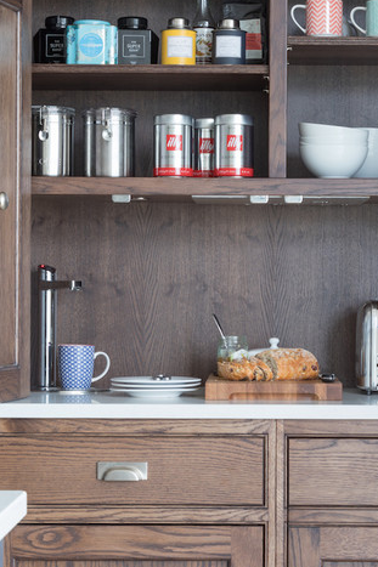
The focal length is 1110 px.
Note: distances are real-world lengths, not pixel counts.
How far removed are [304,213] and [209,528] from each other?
0.88 meters

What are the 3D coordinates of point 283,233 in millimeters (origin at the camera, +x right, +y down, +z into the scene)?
(242, -127, 2825)

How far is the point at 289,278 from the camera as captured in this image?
282 centimetres

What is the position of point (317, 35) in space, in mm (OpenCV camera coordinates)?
(295, -567, 2530)

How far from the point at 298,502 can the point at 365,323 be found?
1.53 ft

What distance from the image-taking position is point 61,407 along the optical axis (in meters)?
2.36

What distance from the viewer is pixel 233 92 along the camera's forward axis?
2837 mm

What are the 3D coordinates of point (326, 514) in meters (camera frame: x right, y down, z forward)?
(0.29, 0.49, 2.33)

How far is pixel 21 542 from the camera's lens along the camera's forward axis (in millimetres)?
2372

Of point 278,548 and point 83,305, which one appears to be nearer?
point 278,548

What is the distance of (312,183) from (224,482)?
2.25 ft

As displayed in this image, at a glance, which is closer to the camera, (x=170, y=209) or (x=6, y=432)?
(x=6, y=432)

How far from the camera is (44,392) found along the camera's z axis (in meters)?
2.67

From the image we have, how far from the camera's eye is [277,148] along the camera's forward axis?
8.13 ft

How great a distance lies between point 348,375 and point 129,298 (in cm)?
59

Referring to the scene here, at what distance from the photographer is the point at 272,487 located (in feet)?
7.66

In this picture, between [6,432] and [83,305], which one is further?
[83,305]

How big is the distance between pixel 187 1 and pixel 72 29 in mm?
373

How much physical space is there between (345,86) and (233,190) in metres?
0.55

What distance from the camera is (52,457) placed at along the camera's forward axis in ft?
7.78

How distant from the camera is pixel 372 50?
2579 mm
